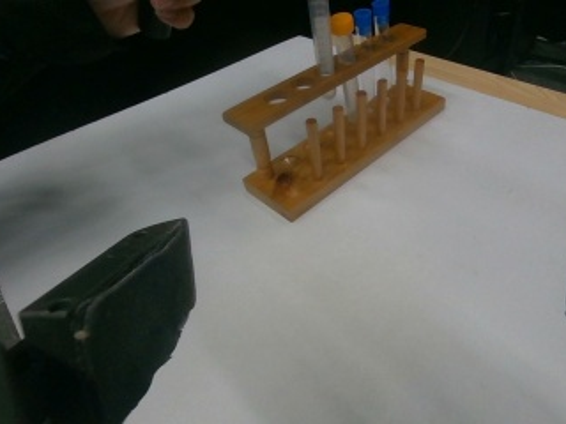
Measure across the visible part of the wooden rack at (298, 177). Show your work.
Actual size ≈ 10.3 cm
Edge pixels: (313, 66), (364, 167)
Size in the image = √((364 − 313)² + (167 − 66)²) = 113 px
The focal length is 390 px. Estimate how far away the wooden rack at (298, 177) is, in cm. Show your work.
Depth = focal length × actual size ÷ size in the image = 390 × 10.3 ÷ 113 = 35.5 cm
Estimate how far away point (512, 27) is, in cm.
153.6
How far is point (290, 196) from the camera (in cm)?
33.3
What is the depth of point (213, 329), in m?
0.263
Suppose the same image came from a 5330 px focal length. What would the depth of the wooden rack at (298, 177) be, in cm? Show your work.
Depth = focal length × actual size ÷ size in the image = 5330 × 10.3 ÷ 113 = 485.8 cm
